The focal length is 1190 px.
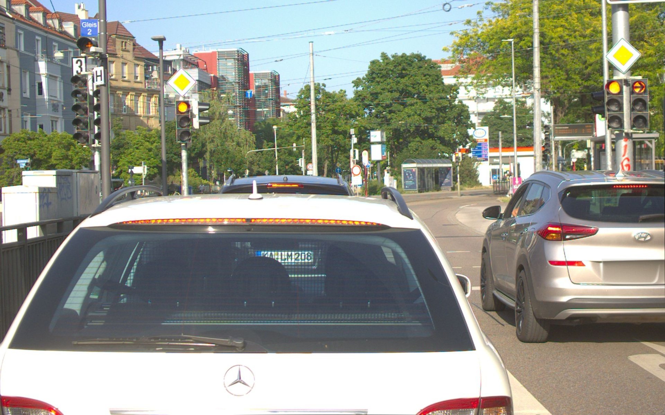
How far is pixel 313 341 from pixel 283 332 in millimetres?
148

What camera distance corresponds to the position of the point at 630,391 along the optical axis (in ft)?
29.1

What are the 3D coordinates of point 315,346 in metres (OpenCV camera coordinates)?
(-0.04, 0.41, 3.44)

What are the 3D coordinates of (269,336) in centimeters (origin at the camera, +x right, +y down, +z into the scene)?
(-17, 38, 336)

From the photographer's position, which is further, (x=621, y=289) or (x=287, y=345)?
(x=621, y=289)

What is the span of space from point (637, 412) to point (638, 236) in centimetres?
260

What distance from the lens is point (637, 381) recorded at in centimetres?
917

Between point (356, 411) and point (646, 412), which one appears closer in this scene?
point (356, 411)

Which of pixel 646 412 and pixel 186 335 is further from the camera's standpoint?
pixel 646 412

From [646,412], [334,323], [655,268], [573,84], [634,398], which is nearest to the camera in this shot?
[334,323]

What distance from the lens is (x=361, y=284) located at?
347 centimetres

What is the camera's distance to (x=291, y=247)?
3.62 meters

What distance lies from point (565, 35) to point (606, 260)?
192ft

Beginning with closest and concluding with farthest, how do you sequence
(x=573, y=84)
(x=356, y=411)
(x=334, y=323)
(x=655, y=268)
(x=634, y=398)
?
(x=356, y=411), (x=334, y=323), (x=634, y=398), (x=655, y=268), (x=573, y=84)

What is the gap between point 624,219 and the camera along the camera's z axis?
34.3ft

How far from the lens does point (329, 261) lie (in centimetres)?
369

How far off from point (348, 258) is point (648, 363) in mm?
7030

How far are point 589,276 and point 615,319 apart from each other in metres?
0.43

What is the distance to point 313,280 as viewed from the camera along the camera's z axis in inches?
140

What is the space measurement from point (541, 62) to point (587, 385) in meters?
63.2

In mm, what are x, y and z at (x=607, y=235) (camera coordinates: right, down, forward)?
(2425, 282, 10377)

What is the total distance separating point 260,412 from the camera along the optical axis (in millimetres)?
3280

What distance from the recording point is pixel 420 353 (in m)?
3.37
